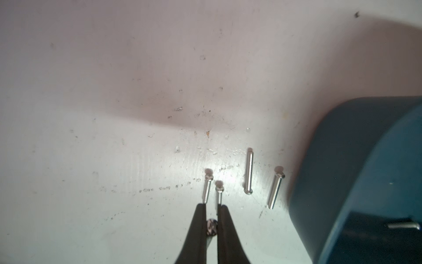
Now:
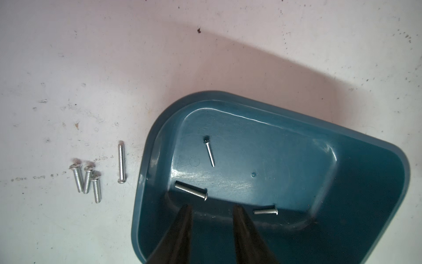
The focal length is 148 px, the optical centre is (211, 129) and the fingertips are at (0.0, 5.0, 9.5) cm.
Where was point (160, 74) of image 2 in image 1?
[303, 71]
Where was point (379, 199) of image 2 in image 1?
out of view
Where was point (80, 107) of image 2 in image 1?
[213, 114]
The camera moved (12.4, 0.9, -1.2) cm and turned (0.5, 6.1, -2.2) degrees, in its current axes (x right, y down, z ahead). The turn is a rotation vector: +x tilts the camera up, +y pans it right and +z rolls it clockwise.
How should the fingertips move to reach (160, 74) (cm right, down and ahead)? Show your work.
Match in image 1: (303, 71)
Lens distortion: small
With the camera's turn undone = (303, 71) rotated by (-0.5, -6.1, 2.2) degrees = (284, 79)
Shift in x = 284 − 160 = 124 px
Pixels from centre = 284 − 211 = 73 px
Depth = (focal length × move right − pixels from centre × move ahead) ÷ shift = (148 × 12.4 − 73 × (-1.2)) ÷ 124 = (1835.2 − (-87.6)) ÷ 124 = 1922.8 ÷ 124 = 15.5 cm
Right of the camera ≈ -5.4 cm
Down from the camera ≈ -5.5 cm
Offset = (right, down, depth) − fingertips = (-5.4, -5.5, 15.5) − (0.0, 5.0, 9.5) = (-5.4, -10.5, 6.0) cm
Would closing now pinch that exact spot? no
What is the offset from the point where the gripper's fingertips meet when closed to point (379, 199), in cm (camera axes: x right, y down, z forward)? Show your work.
Match in image 1: out of view, so can't triangulate
Estimated depth ≈ 15.8 cm
Right of the camera ≈ 18.1 cm
Down from the camera ≈ 7.0 cm
Offset = (right, down, depth) − fingertips = (18.1, 7.0, 15.8) − (0.0, 5.0, 9.5) = (18.1, 2.0, 6.3) cm
Would closing now pinch that exact spot? no
